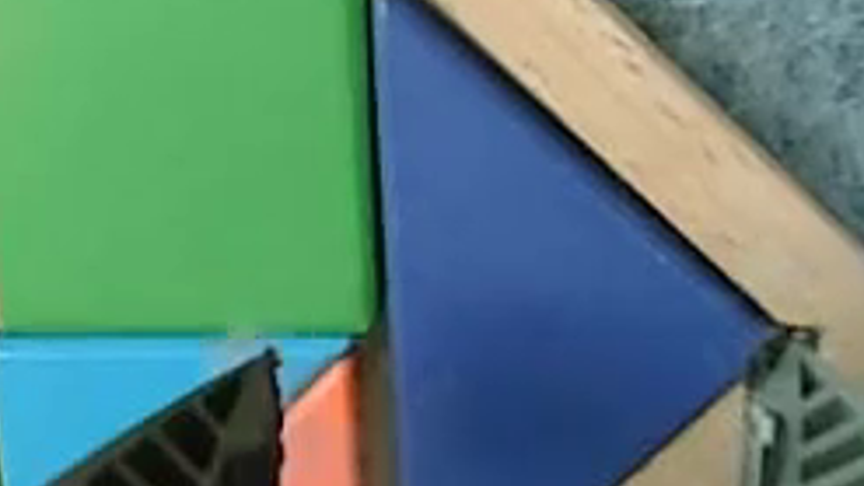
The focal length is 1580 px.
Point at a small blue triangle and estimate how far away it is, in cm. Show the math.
Pixel: (564, 330)
Edge pixels: (386, 314), (735, 293)
Size in the image = √((735 − 386)² + (314 − 293)²) = 350 px
Physical size ≈ 3.2 cm
Depth = focal length × physical size / size in the image = 1580 × 3.2 / 350 = 14.4 cm
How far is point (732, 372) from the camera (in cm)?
14.4
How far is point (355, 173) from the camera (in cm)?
13.9
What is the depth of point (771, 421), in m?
0.115
